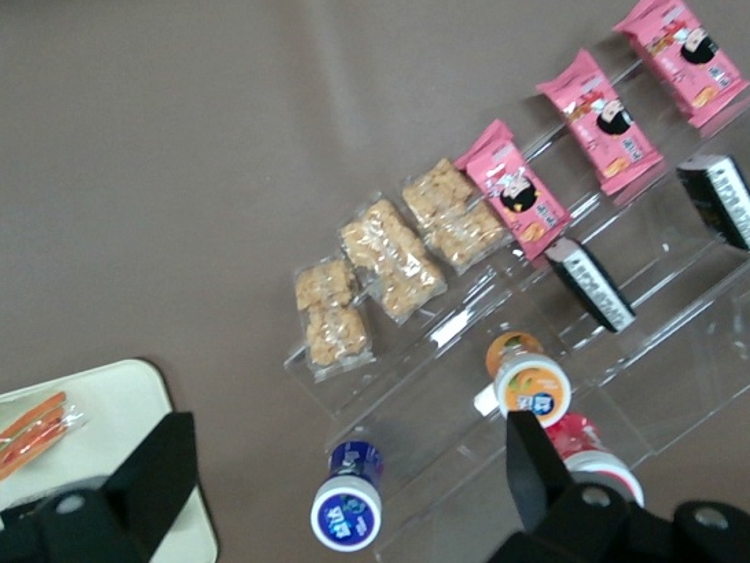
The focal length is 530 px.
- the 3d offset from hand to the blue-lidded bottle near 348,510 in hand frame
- left 2.4 cm, down 19.6 cm and forward 23.7 cm
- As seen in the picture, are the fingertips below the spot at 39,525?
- no
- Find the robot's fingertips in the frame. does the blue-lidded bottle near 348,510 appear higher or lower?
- lower
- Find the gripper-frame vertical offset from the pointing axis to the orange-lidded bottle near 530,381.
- down 8.7 cm
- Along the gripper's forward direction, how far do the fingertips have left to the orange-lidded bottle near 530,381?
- 23.2 cm
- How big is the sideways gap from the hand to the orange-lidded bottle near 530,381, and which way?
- right 11.4 cm
